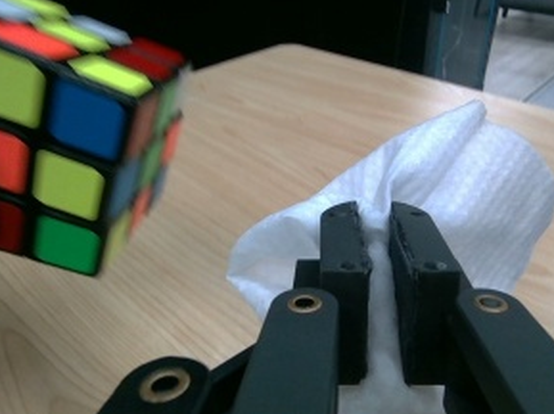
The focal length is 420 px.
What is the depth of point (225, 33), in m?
1.24
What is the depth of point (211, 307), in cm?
23.1
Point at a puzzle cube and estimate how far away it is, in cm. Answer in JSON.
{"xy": [58, 89], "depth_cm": 9.3}
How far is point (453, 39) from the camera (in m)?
1.64
